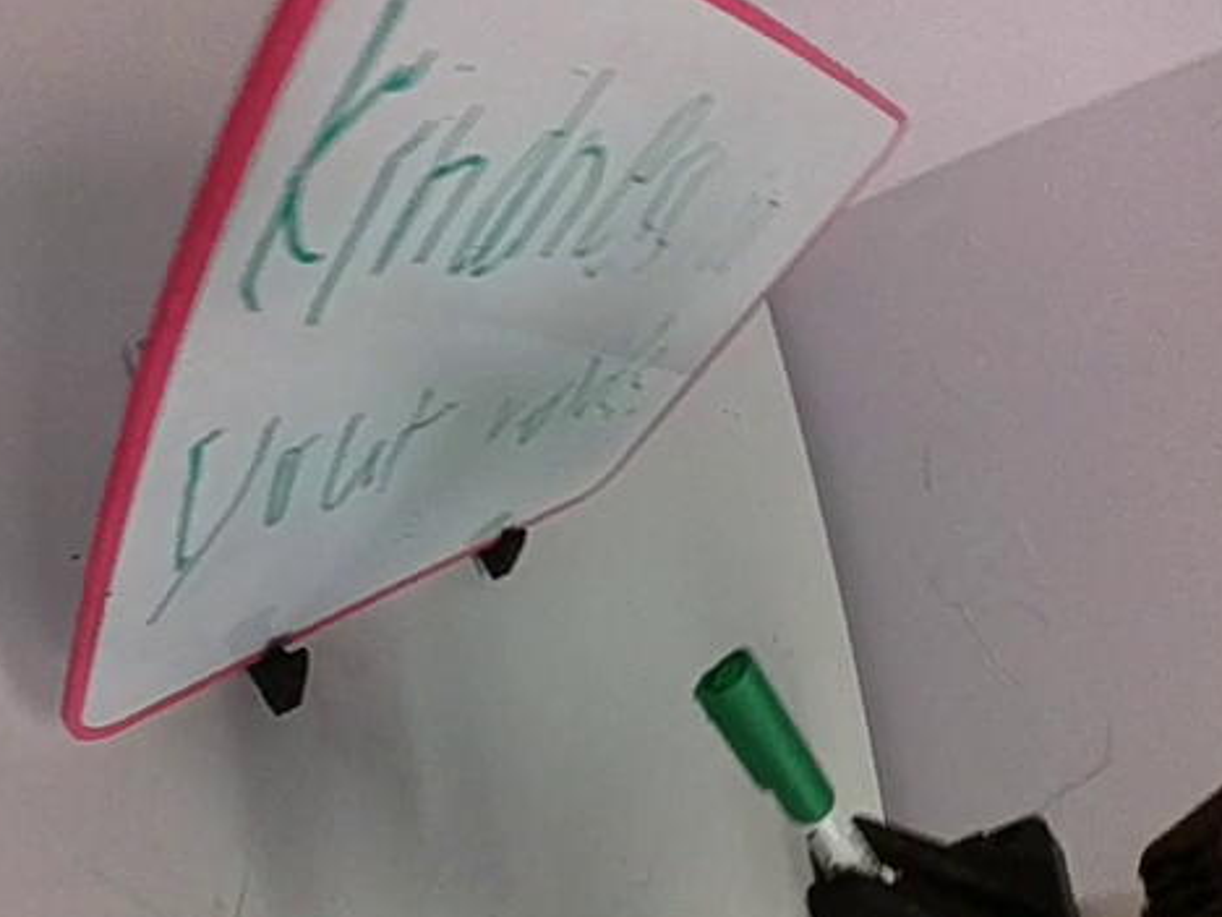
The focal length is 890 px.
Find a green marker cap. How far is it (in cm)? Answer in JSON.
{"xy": [740, 704], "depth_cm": 15.8}
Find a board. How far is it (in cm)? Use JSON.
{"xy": [497, 202], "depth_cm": 19.4}
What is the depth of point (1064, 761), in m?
0.727
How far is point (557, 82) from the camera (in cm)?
17.0
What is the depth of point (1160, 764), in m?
0.672
